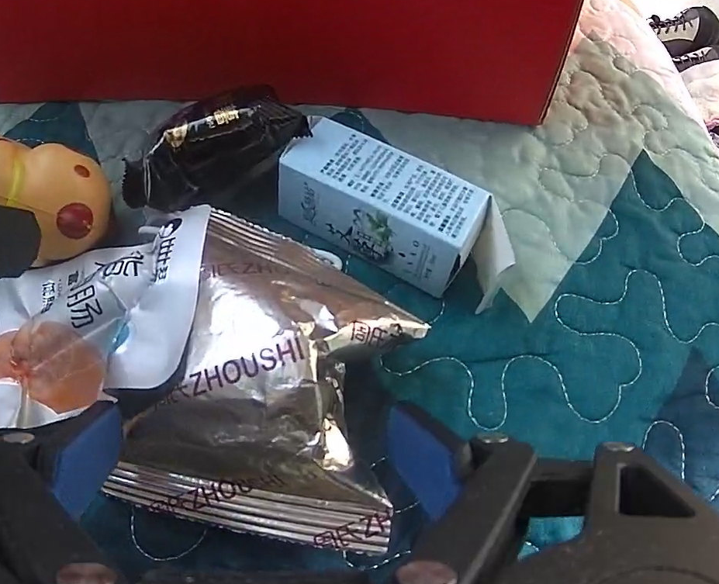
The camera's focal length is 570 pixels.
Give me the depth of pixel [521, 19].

about 8.1 in

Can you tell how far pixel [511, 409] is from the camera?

about 7.4 in

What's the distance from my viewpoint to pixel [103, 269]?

about 6.7 in

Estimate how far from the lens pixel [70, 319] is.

about 6.5 in

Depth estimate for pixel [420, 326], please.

about 6.8 in

